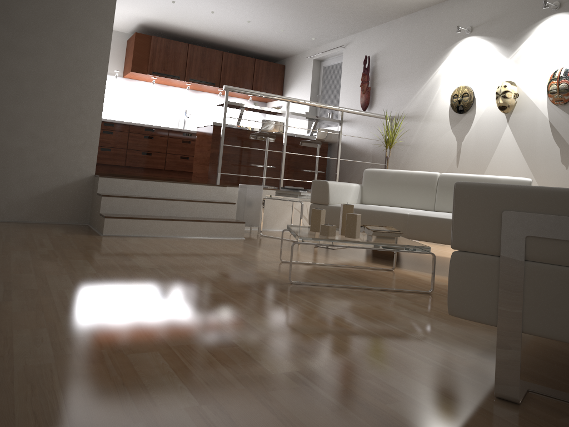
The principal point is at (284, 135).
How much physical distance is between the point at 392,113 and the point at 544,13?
85.0 inches

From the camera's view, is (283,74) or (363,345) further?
(283,74)

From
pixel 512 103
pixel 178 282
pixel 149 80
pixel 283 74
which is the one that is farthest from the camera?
pixel 283 74

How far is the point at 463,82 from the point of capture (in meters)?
5.32

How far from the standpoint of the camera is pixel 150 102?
27.3 feet

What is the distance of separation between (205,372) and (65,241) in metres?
2.42

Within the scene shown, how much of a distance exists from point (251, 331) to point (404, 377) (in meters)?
0.55

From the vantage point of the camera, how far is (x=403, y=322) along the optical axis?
201cm

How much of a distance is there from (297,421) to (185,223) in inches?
123

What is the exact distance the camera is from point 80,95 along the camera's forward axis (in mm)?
4420

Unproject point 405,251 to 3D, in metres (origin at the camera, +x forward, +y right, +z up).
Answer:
(2.64, 0.66, -0.63)

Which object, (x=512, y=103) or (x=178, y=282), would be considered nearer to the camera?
(x=178, y=282)

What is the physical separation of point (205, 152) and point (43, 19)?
2765 millimetres

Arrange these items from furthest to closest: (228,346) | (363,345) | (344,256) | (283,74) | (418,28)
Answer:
(283,74) → (418,28) → (344,256) → (363,345) → (228,346)

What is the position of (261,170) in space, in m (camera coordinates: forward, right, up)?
(6.73, -0.31, -0.49)

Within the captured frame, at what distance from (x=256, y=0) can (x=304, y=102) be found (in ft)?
5.17

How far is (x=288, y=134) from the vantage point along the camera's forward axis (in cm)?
694

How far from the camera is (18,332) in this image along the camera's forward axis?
1.50 m

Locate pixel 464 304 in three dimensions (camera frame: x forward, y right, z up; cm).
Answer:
(139, 51, -48)

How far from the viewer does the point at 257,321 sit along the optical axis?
183 cm

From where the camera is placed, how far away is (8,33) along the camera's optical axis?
13.6ft

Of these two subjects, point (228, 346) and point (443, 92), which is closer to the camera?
point (228, 346)

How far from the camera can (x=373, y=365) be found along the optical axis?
1484 mm
